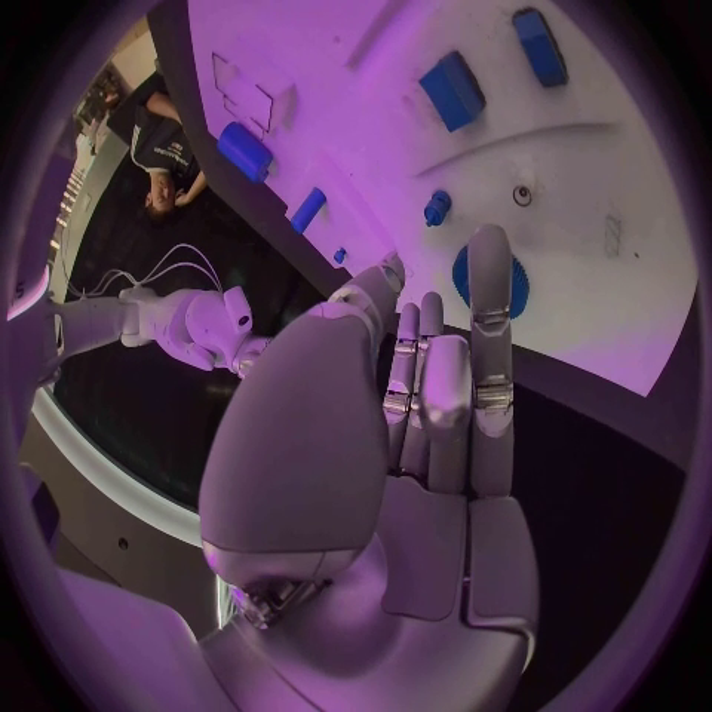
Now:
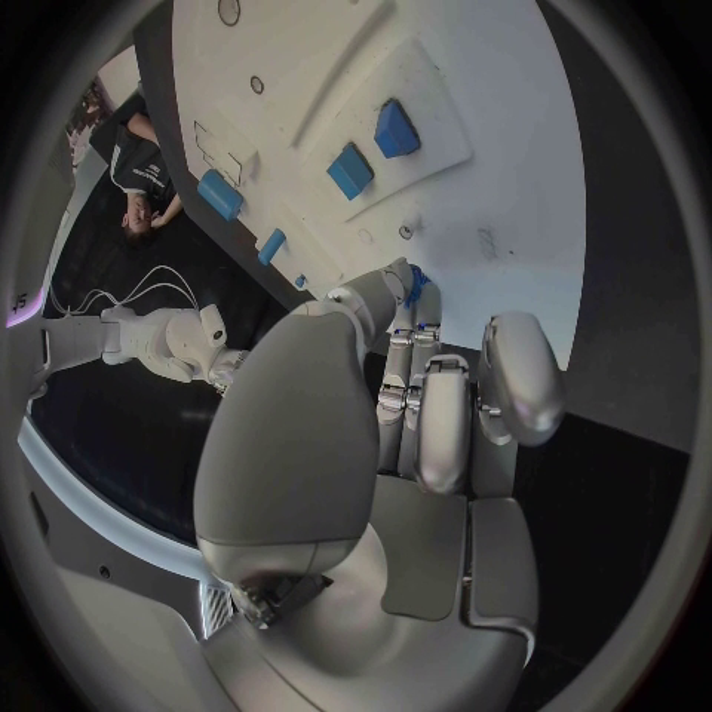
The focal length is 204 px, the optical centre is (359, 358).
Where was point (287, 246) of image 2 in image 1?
[326, 211]
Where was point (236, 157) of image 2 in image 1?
[266, 89]
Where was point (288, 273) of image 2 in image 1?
[324, 246]
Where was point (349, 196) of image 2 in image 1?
[450, 125]
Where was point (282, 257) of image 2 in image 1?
[319, 225]
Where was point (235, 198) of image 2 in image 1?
[262, 154]
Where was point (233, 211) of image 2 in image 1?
[260, 171]
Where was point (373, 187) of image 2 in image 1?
[481, 122]
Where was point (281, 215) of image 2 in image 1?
[321, 170]
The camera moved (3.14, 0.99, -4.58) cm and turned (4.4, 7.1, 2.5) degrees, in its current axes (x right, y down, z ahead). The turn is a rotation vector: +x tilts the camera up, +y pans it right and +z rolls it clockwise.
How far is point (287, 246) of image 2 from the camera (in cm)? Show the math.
Match in image 1: (326, 211)
Lens distortion: too large to triangulate
Depth ~ 24.4 cm
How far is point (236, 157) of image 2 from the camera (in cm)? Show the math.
Match in image 1: (266, 89)
Lens distortion: too large to triangulate
Depth ~ 12.7 cm
